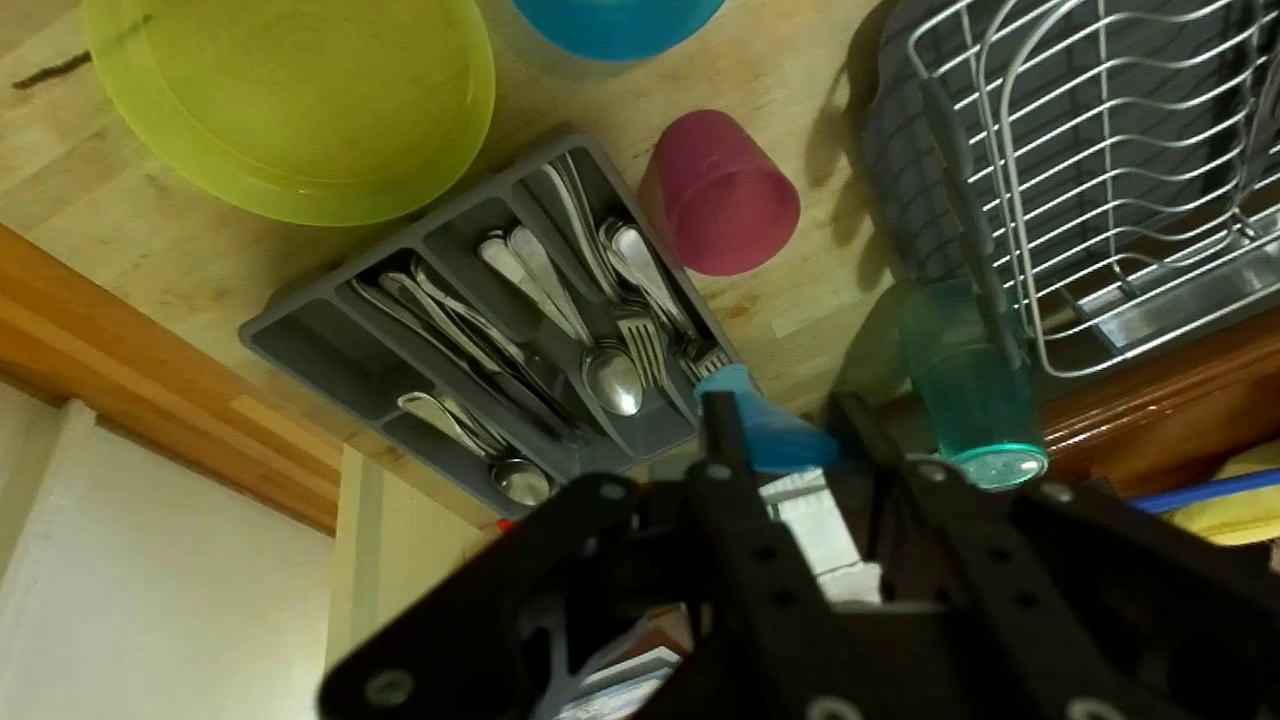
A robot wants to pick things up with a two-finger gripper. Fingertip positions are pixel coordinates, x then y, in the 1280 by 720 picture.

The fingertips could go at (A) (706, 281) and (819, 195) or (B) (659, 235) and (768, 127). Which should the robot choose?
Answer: B

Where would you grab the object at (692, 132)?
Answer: [[651, 227], [788, 156]]

